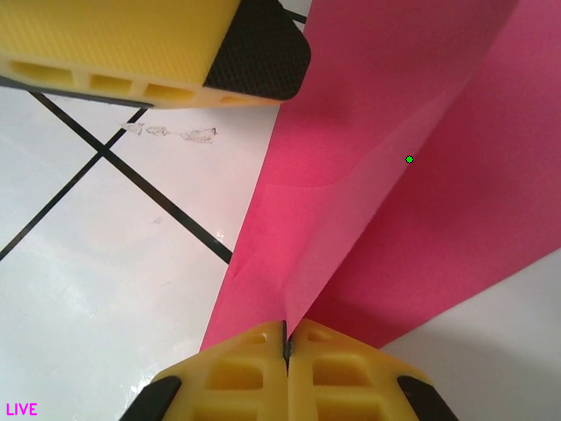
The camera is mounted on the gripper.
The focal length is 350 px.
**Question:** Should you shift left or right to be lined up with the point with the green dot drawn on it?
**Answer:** right

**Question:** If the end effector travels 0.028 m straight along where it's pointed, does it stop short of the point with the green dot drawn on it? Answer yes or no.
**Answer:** yes

